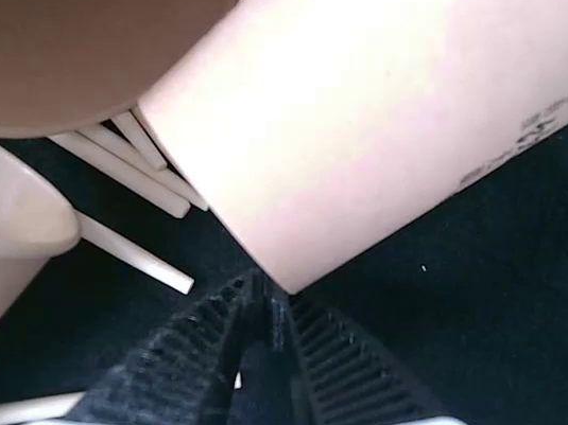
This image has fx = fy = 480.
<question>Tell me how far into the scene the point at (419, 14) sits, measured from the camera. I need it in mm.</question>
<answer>74 mm.</answer>
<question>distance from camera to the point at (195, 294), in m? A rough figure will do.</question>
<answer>0.14 m.</answer>
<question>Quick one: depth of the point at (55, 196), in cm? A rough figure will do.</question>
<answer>13 cm.</answer>
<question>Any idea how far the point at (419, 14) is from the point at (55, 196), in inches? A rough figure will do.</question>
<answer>4 in.</answer>
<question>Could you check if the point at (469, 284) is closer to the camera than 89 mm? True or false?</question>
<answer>False.</answer>
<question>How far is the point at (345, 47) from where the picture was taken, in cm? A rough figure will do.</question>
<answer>8 cm.</answer>
